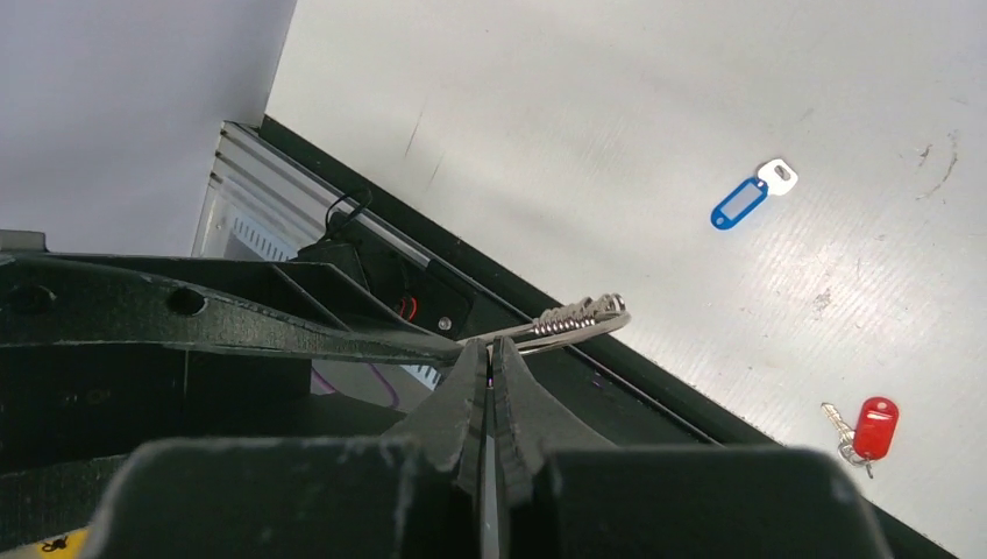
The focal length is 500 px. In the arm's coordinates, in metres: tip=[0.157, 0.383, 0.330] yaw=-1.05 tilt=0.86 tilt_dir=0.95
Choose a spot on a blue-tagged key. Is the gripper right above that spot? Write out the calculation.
Blue-tagged key: pixel (775, 179)
Spot straight below the gripper: (655, 263)
Offset right in the image ≈ 0.088 m
Offset up in the image ≈ 0.067 m
Image right, in the arm's axes = (cos(yaw), sin(yaw)) = (cos(-1.05), sin(-1.05)) = (0.498, -0.867)
Image up, in the arm's axes = (-sin(yaw), cos(yaw)) = (0.867, 0.498)
Move = offset right × image right + offset up × image up = 0.088 × (0.498, -0.867) + 0.067 × (0.867, 0.498) = (0.102, -0.043) m
Target = tip + move = (0.157, 0.383) + (0.102, -0.043) = (0.259, 0.340) m
Distance to move = √(0.102² + (-0.043)²) = 0.111 m
Lined up (within 0.02 m)? 0.111 ≥ 0.02, so no
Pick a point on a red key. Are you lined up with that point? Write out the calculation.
Red key: pixel (879, 410)
Spot straight below the gripper: (655, 263)
Offset right in the image ≈ 0.166 m
Offset up in the image ≈ -0.104 m
Image right, in the arm's axes = (cos(yaw), sin(yaw)) = (cos(-1.05), sin(-1.05)) = (0.498, -0.867)
Image up, in the arm's axes = (-sin(yaw), cos(yaw)) = (0.867, 0.498)
Move = offset right × image right + offset up × image up = 0.166 × (0.498, -0.867) + (-0.104) × (0.867, 0.498) = (-0.007, -0.196) m
Target = tip + move = (0.157, 0.383) + (-0.007, -0.196) = (0.150, 0.187) m
Distance to move = √((-0.007)² + (-0.196)²) = 0.196 m
Lined up (within 0.02 m)? 0.196 ≥ 0.02, so no
